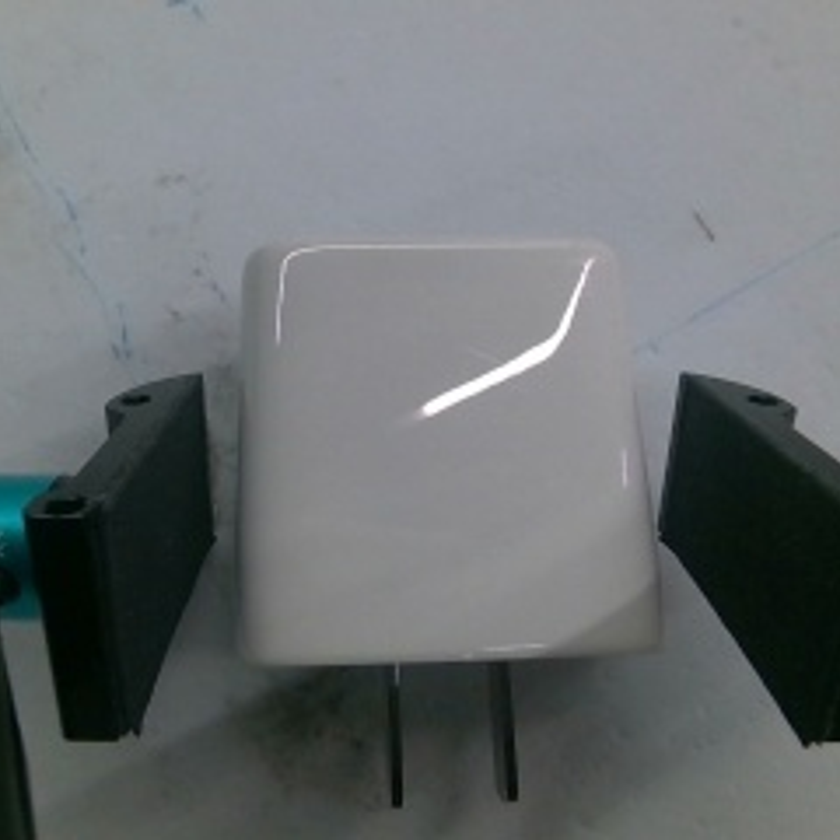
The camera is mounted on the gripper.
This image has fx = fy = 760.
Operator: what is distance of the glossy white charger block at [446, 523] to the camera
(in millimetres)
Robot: 75 mm
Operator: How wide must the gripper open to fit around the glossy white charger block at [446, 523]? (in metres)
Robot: 0.04 m
